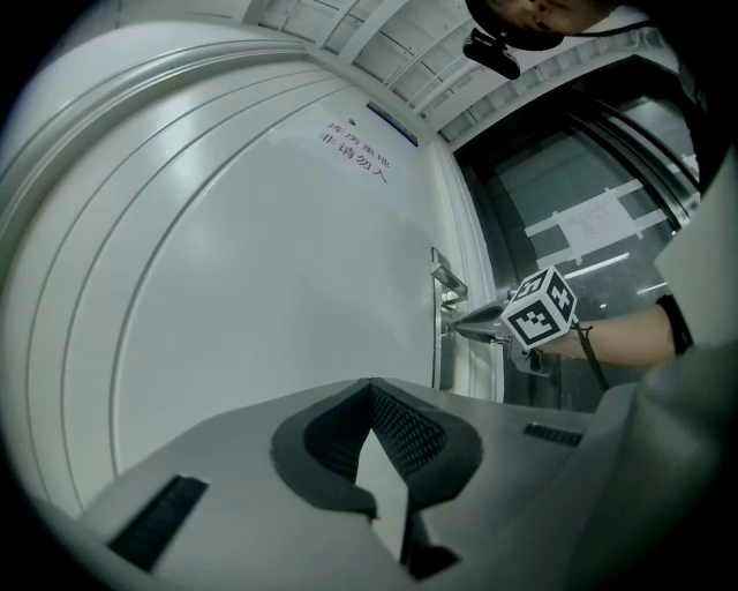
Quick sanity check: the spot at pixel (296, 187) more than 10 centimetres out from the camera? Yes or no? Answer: yes
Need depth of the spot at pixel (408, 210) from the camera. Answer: ~40.3 centimetres
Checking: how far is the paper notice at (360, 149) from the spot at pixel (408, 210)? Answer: ~20.2 centimetres
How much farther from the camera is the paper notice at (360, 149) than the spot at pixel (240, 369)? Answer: ~22.4 centimetres
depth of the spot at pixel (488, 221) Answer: ~74.4 centimetres
